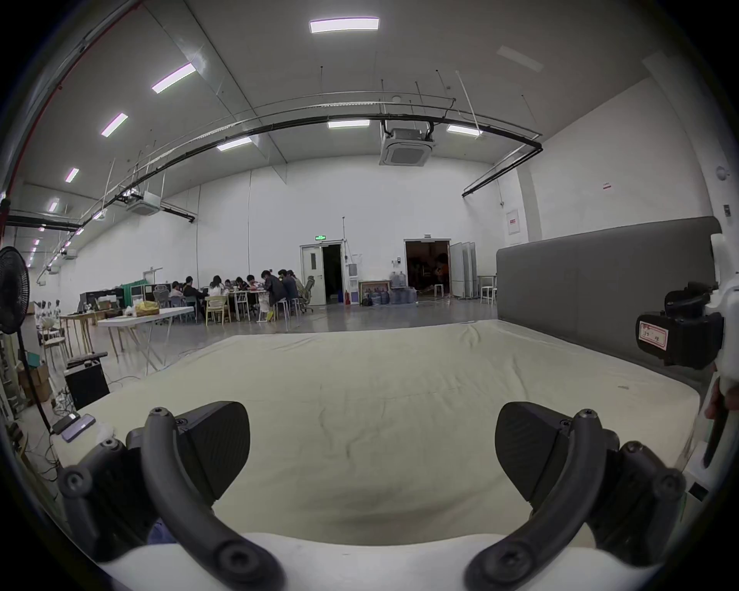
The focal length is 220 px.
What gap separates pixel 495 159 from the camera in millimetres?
6621

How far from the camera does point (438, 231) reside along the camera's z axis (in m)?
7.29

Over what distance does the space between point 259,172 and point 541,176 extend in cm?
1021.8

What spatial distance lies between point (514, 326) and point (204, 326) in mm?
5741

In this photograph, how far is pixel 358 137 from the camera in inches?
226.87

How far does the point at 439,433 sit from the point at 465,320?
12.452 feet

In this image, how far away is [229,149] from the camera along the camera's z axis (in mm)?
5002

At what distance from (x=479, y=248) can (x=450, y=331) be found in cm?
738.2

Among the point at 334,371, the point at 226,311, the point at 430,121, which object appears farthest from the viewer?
the point at 226,311

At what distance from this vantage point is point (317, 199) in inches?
272.29

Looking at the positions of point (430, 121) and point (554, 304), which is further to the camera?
point (430, 121)

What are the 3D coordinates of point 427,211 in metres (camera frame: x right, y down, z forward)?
(2.017, -3.008, 7.204)

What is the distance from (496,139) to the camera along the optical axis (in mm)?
5252

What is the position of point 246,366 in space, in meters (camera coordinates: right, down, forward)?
(-0.548, 0.314, 0.840)

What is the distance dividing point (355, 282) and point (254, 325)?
3.56m

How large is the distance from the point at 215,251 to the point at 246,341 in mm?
7648

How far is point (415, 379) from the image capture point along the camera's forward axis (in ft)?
2.27

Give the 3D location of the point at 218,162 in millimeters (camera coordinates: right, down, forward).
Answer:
(-5224, -4628, 5439)

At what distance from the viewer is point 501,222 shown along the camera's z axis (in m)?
7.36

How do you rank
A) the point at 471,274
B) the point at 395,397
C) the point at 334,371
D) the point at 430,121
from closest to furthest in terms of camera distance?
the point at 395,397 → the point at 334,371 → the point at 430,121 → the point at 471,274

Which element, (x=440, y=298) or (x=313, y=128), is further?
(x=440, y=298)

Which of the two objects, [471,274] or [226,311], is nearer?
[226,311]

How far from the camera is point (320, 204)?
6.94 meters
